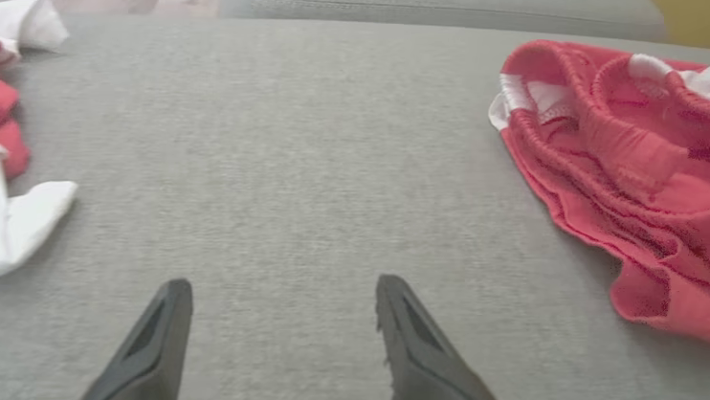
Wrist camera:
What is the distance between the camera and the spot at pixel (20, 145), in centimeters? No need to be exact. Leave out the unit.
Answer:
19
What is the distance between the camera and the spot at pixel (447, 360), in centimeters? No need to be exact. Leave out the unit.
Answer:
8
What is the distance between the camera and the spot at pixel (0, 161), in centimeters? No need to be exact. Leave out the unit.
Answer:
17
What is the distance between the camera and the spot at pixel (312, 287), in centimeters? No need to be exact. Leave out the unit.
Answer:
16
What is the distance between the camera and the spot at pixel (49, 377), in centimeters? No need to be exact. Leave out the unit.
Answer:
13
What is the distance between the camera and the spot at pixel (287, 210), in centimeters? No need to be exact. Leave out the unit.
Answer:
19
